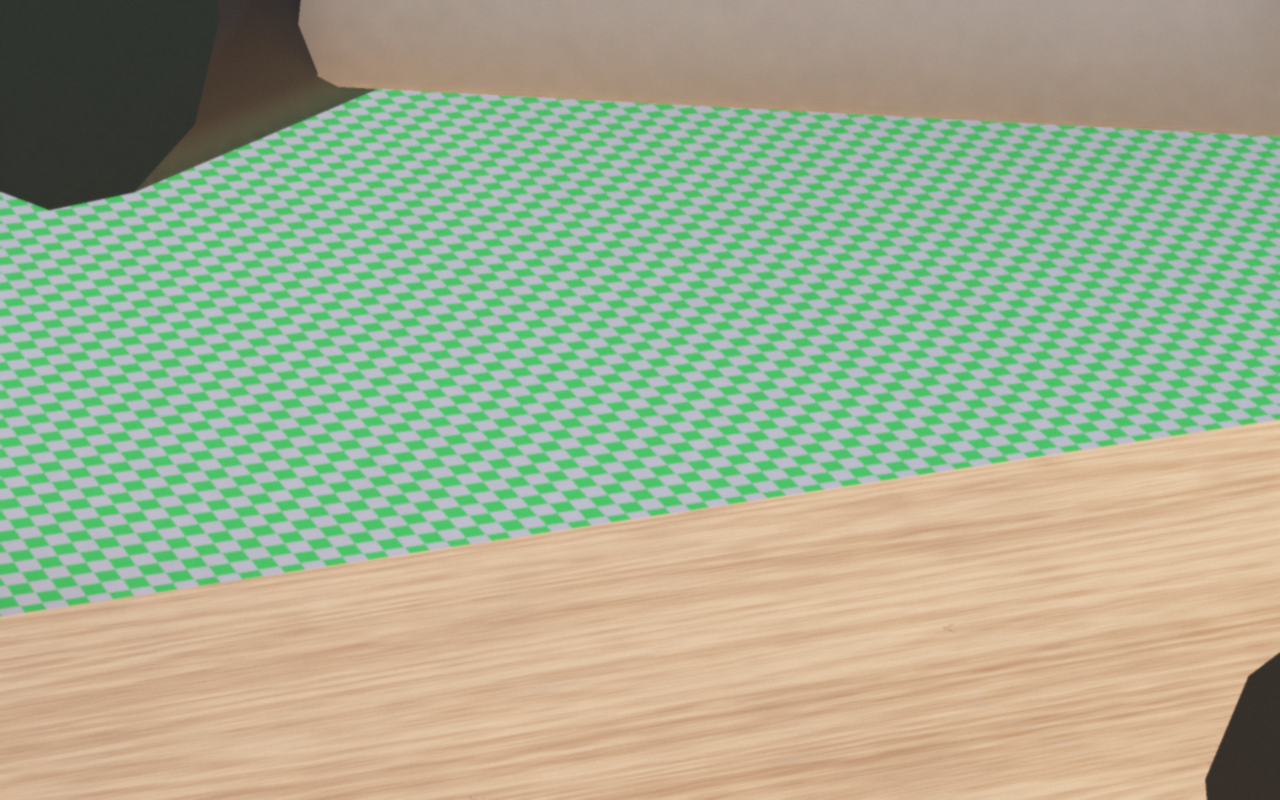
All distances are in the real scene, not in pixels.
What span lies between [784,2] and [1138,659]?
14.64 inches

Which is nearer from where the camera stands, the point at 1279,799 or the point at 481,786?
the point at 1279,799

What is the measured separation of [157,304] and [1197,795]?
209.2 cm

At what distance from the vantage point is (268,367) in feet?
9.515

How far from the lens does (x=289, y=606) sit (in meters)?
0.989

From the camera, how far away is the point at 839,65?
65.5 centimetres

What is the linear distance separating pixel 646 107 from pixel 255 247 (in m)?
0.411

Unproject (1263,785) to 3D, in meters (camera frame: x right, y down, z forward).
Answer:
(0.090, 0.056, 0.643)

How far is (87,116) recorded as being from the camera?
0.701 m

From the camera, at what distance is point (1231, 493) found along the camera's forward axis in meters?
1.071

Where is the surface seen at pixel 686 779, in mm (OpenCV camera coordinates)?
(10, 80, 931)

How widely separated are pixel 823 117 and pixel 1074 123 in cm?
271.3

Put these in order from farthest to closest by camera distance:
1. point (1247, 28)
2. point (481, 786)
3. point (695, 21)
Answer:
point (481, 786) > point (695, 21) > point (1247, 28)

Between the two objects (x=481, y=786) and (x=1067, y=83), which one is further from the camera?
(x=481, y=786)

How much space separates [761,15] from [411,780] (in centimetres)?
30.9

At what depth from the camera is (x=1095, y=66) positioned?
0.632 meters

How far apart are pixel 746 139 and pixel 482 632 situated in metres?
2.347

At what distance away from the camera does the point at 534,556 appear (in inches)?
40.08

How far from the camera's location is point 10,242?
10.025 feet

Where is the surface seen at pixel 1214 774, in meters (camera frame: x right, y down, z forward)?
(0.084, 0.055, 0.647)

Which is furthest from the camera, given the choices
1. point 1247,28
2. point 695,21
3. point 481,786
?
point 481,786

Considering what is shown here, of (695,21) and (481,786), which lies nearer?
(695,21)

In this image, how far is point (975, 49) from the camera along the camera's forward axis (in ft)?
2.098
